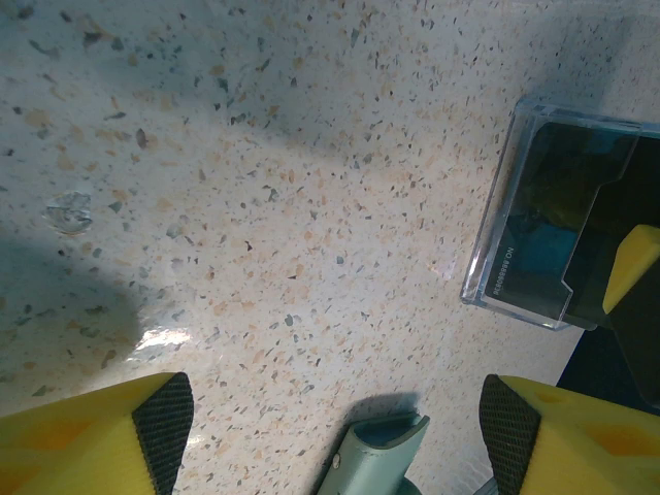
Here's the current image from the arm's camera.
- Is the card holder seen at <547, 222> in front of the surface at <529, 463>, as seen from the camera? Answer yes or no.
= No.
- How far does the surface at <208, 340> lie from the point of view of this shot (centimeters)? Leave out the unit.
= 11.3
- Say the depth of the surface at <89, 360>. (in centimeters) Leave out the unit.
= 9.1
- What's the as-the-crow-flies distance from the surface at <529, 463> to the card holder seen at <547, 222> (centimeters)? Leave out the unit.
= 14.1
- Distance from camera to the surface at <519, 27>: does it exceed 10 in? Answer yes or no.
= No.
